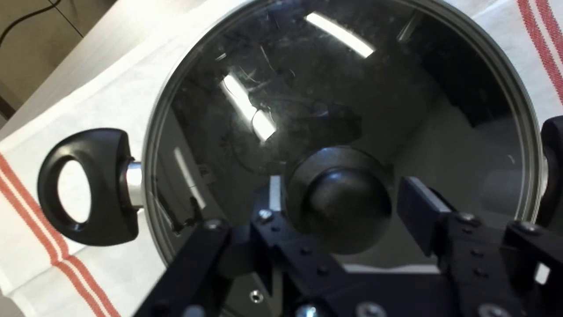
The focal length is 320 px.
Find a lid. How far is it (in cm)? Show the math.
Pixel: (321, 85)
Edge pixels: (148, 133), (537, 133)
Size in the image = 537 − 148 = 389 px
Actual size ≈ 23.5 cm
Distance from the camera = focal length × actual size ÷ size in the image = 320 × 23.5 ÷ 389 = 19.3 cm
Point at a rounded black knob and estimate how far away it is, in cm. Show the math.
Pixel: (346, 201)
Edge pixels: (314, 180), (380, 237)
Size in the image = √((380 − 314)² + (237 − 180)²) = 87 px
Actual size ≈ 4.3 cm
Distance from the camera = focal length × actual size ÷ size in the image = 320 × 4.3 ÷ 87 = 15.8 cm
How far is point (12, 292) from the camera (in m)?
0.352
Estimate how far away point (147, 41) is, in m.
0.298
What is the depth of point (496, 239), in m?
0.115
